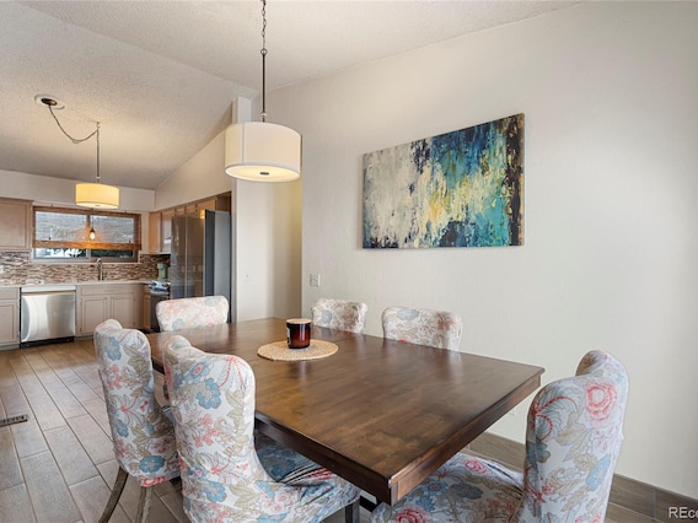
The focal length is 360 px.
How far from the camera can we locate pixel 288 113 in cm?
378

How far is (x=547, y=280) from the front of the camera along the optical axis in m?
2.10

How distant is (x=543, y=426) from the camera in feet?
2.37

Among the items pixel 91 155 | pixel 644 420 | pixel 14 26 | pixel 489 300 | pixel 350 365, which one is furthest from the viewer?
pixel 91 155

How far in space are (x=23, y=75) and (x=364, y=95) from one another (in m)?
3.08

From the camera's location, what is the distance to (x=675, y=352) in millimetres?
1721

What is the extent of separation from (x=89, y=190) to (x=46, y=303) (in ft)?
8.17

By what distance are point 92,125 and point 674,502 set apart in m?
5.83

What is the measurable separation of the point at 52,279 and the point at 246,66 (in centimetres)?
480

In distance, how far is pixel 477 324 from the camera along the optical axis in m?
2.40

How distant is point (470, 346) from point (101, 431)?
2.73 m

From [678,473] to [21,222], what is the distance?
7.22m

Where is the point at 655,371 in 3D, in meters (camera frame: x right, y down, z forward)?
(1.54, 0.55, 1.78)

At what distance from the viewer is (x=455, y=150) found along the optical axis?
244 cm

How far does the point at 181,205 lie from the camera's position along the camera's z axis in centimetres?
548

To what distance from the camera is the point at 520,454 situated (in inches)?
88.4

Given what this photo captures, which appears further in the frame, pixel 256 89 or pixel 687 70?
pixel 256 89

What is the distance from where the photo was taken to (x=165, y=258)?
21.9 feet

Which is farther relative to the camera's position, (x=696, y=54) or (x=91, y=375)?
(x=91, y=375)

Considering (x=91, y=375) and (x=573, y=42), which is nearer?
(x=573, y=42)

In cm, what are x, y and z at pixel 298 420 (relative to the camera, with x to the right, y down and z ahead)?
(-14, 45, 102)

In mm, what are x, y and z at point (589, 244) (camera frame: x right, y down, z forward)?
(1323, -92, 1952)

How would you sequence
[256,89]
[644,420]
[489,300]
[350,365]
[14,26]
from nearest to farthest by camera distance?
[350,365] < [644,420] < [489,300] < [14,26] < [256,89]
